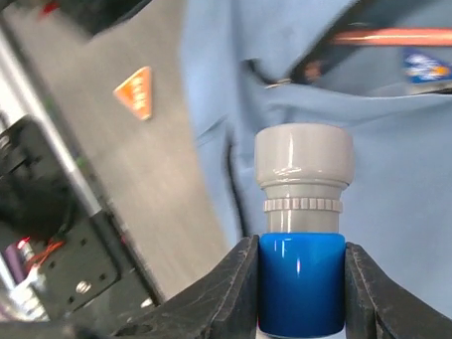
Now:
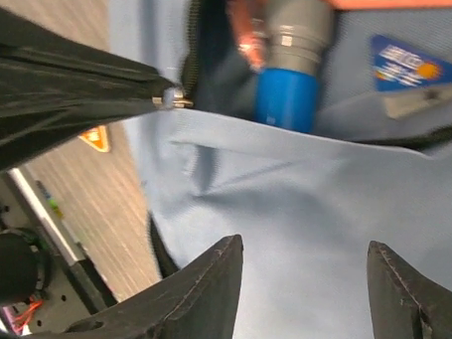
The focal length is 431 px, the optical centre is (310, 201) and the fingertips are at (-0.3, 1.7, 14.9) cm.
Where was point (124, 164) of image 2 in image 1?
[164, 132]
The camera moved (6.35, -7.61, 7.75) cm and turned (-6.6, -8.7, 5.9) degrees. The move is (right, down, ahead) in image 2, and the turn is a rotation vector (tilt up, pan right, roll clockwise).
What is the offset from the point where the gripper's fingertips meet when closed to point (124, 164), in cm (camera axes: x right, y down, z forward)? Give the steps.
In image 1: (164, 132)
Lens distortion: small
Corrected for the turn = (164, 132) rotated by (6.6, 8.7, -5.9) degrees = (223, 96)
Shift in x = 223 - 124 = 99 px
Pixels from centre = 223 - 310 = -87 px
Depth = (focal length × move right - pixels from centre × move ahead) / shift = (431 × 6.35 - (-87) × 7.75) / 99 = (2736.85 - (-674.25)) / 99 = 3411.1 / 99 = 34.5 cm
Right of the camera = (x - centre x) × depth / focal length = (124 - 310) × 34.5 / 431 = -14.9 cm
Down from the camera = (y - centre y) × depth / focal length = (164 - 201) × 34.5 / 431 = -3.0 cm
Offset = (right, down, depth) - fingertips = (-14.9, -3.0, 34.5) - (-0.3, 1.7, 14.9) = (-14.6, -4.7, 19.6) cm
Between the fingers? no
